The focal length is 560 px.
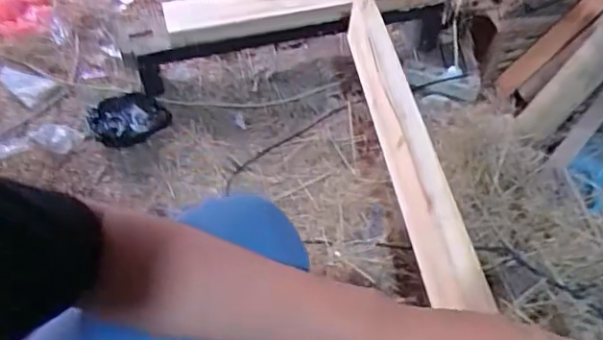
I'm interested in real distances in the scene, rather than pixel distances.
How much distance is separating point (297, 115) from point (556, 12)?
66.8 centimetres

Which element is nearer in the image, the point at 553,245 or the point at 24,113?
the point at 553,245

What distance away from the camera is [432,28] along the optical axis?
1.59 m

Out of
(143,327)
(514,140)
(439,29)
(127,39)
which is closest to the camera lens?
(143,327)

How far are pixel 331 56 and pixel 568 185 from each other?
0.72 metres

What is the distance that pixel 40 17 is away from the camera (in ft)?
4.81

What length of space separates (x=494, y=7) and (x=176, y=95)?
80.8 cm

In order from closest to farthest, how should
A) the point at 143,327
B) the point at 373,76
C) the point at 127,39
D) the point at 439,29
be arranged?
the point at 143,327, the point at 373,76, the point at 127,39, the point at 439,29

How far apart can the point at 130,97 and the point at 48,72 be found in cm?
23.1

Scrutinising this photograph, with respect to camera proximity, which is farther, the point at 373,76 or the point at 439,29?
the point at 439,29

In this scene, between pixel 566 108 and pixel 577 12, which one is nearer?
pixel 566 108

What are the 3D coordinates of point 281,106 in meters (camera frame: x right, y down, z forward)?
(-0.048, -0.157, 1.386)

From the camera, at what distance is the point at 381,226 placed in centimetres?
108.9

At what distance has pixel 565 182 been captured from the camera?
1206 millimetres

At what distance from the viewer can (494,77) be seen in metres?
1.49

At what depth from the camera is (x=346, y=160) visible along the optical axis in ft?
4.16

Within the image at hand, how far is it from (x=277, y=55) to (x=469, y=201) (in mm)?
719

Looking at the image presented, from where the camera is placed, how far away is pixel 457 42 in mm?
1654

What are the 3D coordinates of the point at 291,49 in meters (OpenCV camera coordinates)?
(-0.028, -0.338, 1.581)

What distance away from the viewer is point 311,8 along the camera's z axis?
137.1 centimetres

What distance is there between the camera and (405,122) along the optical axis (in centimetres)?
97.5

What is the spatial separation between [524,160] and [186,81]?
32.56 inches

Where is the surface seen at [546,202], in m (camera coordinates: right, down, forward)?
(0.485, 0.064, 1.115)
